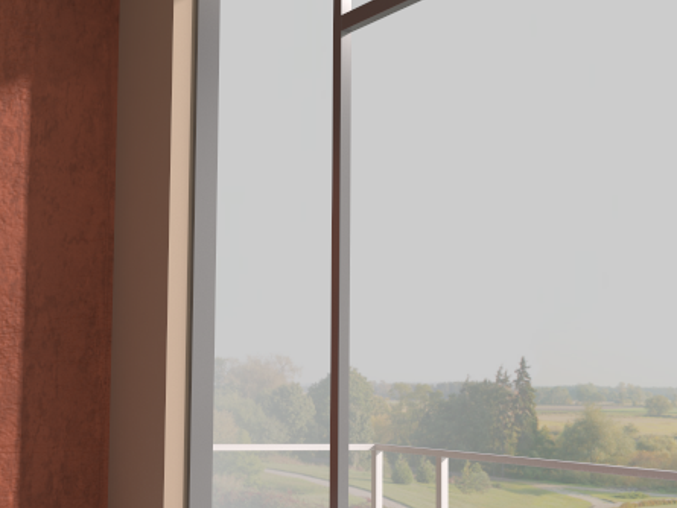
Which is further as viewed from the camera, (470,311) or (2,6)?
(470,311)

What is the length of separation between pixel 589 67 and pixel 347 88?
18.1 metres

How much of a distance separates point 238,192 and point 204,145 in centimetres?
1753

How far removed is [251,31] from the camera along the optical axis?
74.2 ft

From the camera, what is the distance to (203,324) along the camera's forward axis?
15.9 ft

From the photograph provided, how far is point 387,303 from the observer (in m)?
21.8

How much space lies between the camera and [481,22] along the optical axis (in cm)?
2198

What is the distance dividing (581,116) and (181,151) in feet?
56.8

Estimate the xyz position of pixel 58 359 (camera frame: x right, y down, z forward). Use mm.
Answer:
(-1093, 414, 5198)

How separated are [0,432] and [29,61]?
146cm

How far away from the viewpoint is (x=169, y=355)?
190 inches

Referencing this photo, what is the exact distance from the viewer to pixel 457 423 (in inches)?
844

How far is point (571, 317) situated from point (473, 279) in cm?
159

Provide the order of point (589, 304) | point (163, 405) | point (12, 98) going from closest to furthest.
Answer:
point (163, 405) → point (12, 98) → point (589, 304)

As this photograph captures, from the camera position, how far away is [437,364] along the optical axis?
2156cm

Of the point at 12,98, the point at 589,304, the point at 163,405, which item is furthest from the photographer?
the point at 589,304

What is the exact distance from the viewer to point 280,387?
21967 millimetres

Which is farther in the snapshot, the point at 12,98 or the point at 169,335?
the point at 12,98

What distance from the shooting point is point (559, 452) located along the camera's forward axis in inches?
832

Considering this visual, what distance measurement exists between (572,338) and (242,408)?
534cm

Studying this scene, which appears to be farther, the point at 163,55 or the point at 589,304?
the point at 589,304

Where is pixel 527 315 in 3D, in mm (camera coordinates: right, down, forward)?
(2905, 957, 21408)

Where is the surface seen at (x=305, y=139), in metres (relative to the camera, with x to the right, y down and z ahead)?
(-0.56, -1.89, 22.29)
